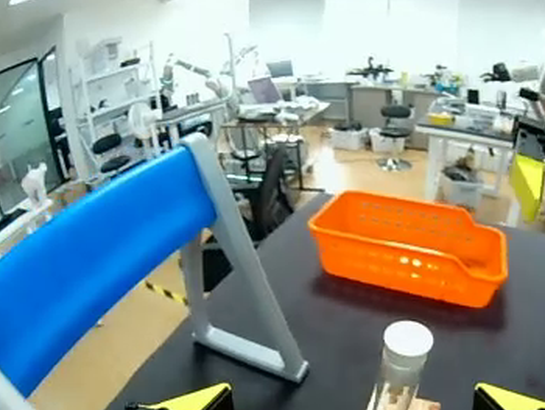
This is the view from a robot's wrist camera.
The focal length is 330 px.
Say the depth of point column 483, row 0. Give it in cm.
346 cm
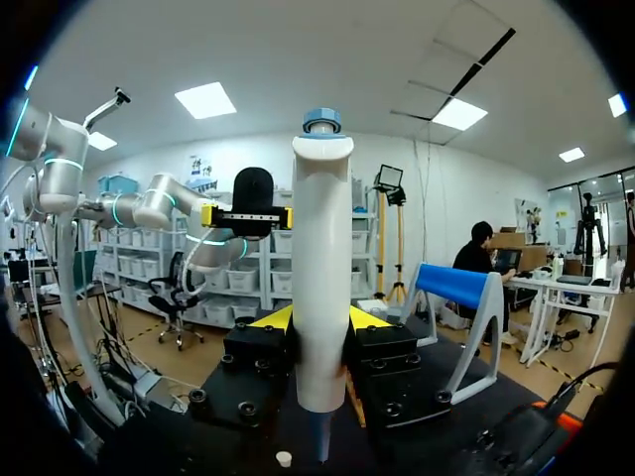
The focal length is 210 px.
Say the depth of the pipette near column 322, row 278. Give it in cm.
8 cm
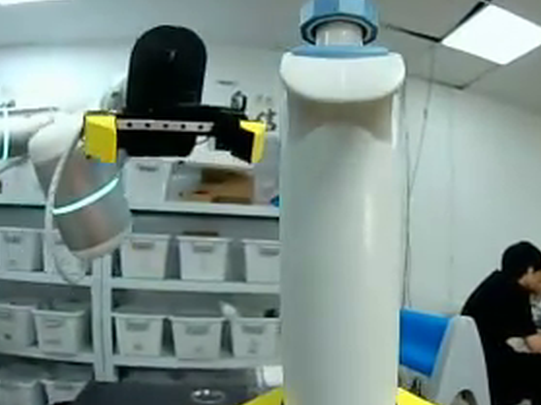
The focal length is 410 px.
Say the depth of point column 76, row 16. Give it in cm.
244 cm
